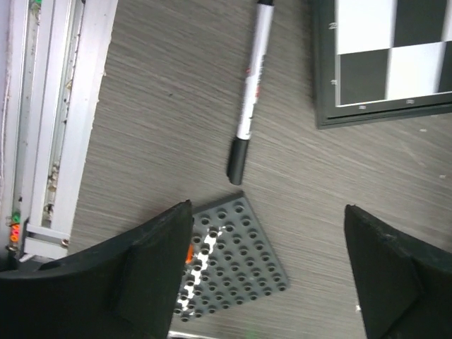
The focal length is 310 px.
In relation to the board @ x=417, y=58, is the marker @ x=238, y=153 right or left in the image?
left

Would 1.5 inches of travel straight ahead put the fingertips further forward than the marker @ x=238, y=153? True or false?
False.

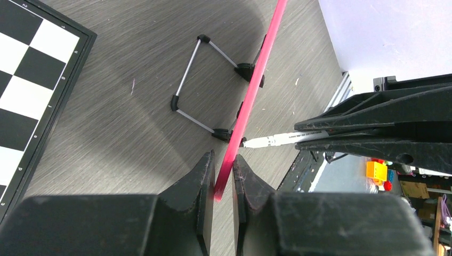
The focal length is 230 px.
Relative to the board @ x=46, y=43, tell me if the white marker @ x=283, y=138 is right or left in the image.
right

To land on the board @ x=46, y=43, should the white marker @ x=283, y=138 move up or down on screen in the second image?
up

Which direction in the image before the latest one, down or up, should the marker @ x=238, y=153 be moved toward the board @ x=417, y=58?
up

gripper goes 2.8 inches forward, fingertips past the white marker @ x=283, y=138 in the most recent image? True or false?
True.

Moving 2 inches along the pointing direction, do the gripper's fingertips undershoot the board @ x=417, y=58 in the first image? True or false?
True.

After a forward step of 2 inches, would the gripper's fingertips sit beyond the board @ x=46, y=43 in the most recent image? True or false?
False.

